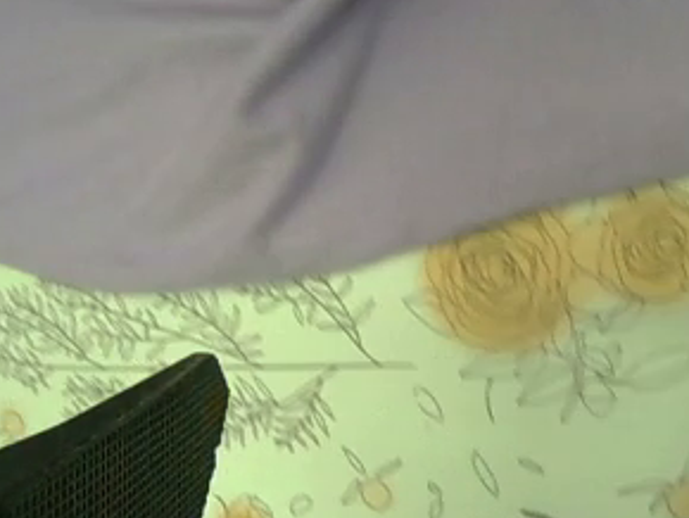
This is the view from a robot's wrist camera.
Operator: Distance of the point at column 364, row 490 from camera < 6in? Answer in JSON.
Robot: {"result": false}
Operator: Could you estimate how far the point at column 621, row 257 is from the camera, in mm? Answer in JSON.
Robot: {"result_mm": 225}
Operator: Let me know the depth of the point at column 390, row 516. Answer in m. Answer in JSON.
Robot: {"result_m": 0.269}
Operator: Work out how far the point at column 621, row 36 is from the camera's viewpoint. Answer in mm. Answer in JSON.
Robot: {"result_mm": 216}
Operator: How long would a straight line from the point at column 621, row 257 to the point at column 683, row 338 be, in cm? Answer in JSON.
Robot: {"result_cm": 2.5}
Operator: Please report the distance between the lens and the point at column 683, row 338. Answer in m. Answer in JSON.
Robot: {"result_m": 0.222}
